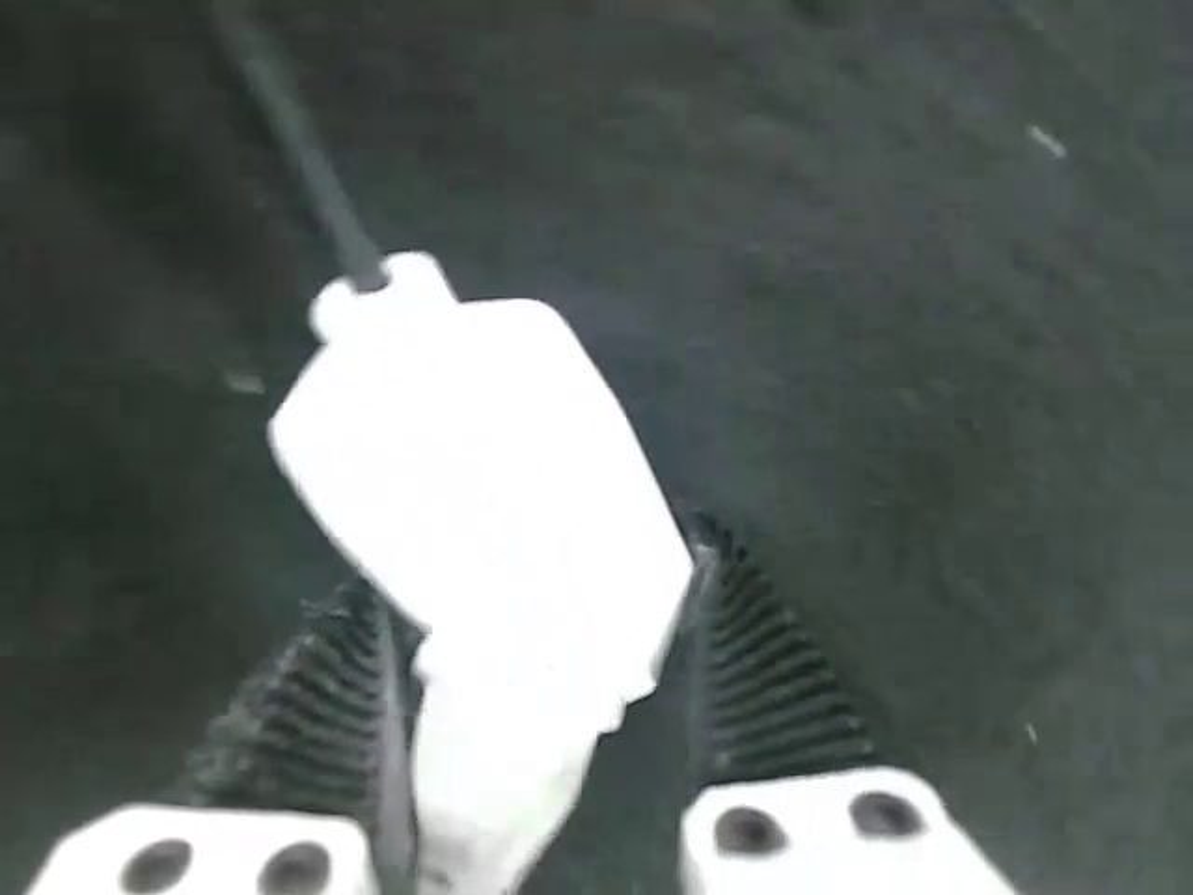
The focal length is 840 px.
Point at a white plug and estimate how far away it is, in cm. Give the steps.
Location: (453, 439)
Edges: (387, 594), (665, 501)
Size in the image = √((665 - 387)² + (594 - 501)²) = 293 px
True size ≈ 3.6 cm
Depth = focal length × true size / size in the image = 840 × 3.6 / 293 = 10.3 cm
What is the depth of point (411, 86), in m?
0.101
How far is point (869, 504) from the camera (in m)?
0.126
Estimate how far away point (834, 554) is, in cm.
12.8
